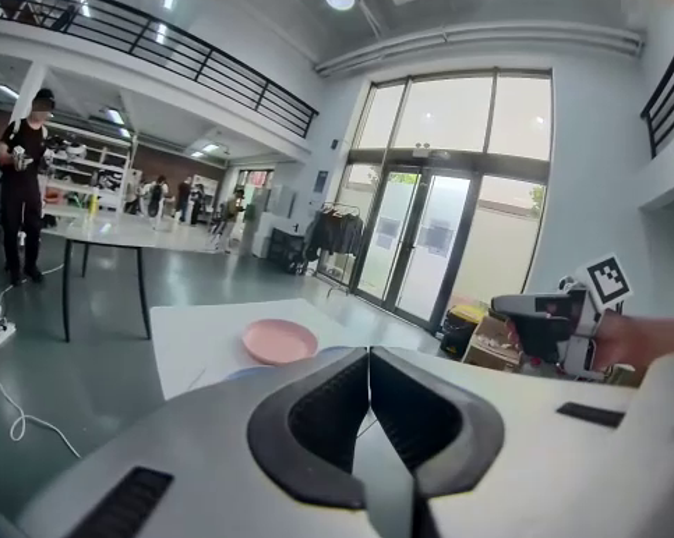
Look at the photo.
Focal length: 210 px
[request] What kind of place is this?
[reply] It is a large, high-ceilinged indoor workspace with a balcony.
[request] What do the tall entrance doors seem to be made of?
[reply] They seem to be made of glass set in dark frames.
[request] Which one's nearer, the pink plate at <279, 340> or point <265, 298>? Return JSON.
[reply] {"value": "pink plate at <279, 340>"}
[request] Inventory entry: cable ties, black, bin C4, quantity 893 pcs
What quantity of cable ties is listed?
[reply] 893 pcs
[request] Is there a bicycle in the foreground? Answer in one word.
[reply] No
